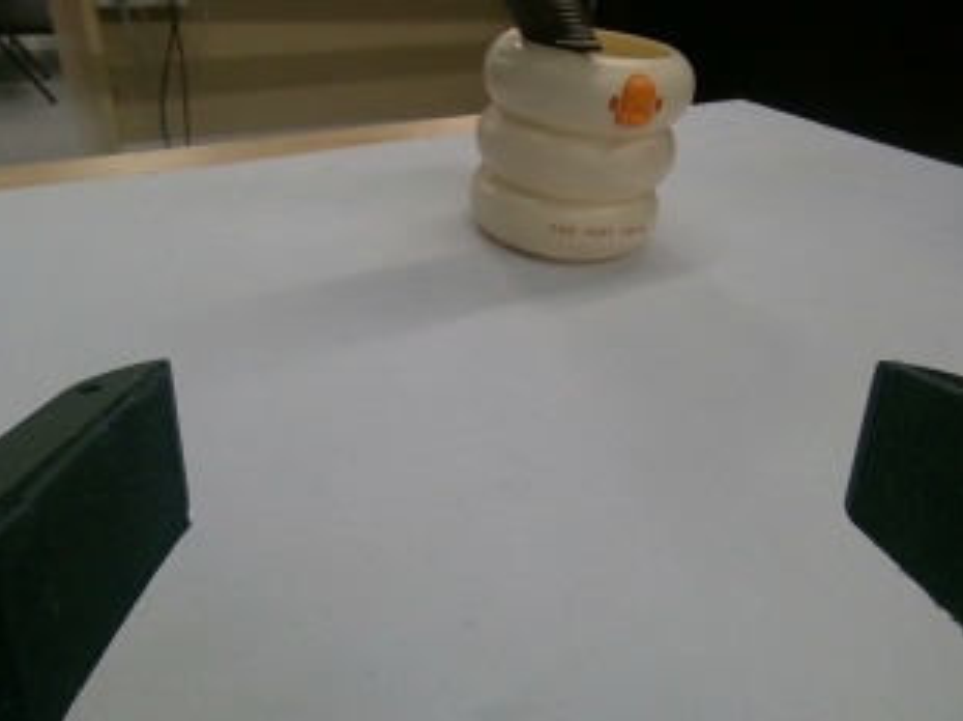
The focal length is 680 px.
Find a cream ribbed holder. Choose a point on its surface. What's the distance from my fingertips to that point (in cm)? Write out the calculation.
Where the fingertips would meet: pixel (501, 417), depth ≈ 11.4 cm
Cream ribbed holder: pixel (573, 128), depth ≈ 31.1 cm
Forward = object depth − fingertip depth = 31.1 − 11.4 = 19.7 cm
Right of the fingertips ≈ 5.0 cm
Down from the fingertips ≈ -12.0 cm
Straight-line distance = √(forward² + right² + down²) = √(19.7² + 5.0² + (-12.0)²) = 23.6 cm
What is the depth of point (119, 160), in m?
0.48
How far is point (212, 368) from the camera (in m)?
0.26
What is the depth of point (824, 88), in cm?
123.9
